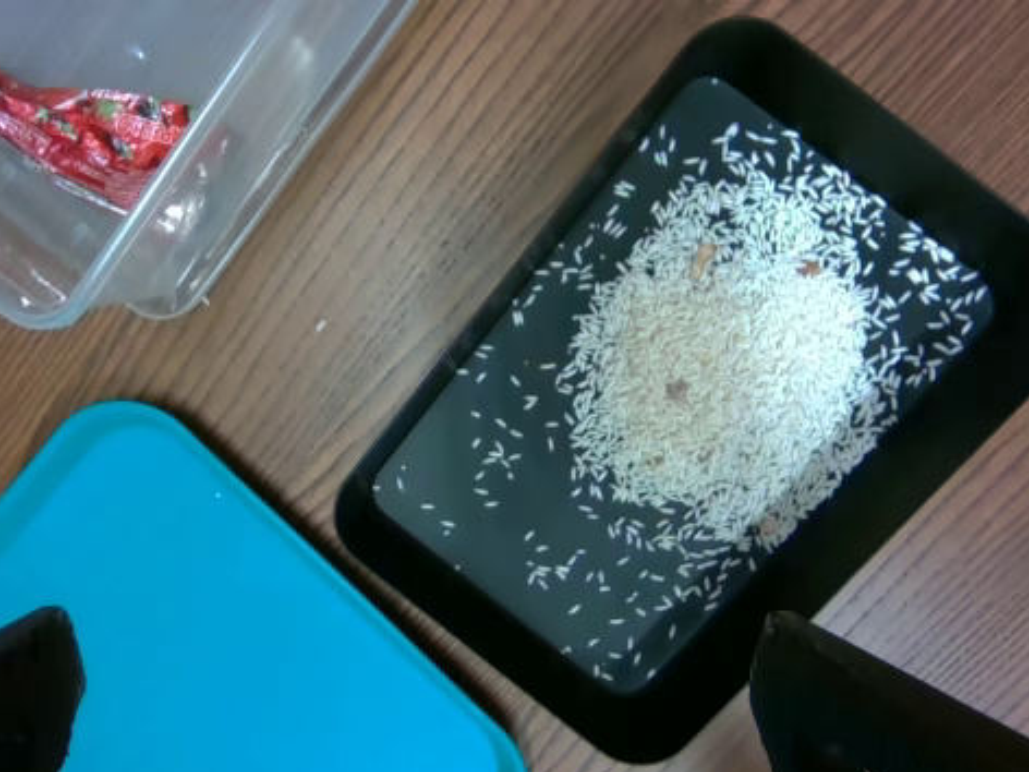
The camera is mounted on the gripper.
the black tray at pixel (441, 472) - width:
19.9 centimeters
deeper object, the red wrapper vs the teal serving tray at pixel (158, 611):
The teal serving tray
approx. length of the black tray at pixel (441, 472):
28.7 centimeters
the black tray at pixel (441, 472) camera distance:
34.4 centimeters
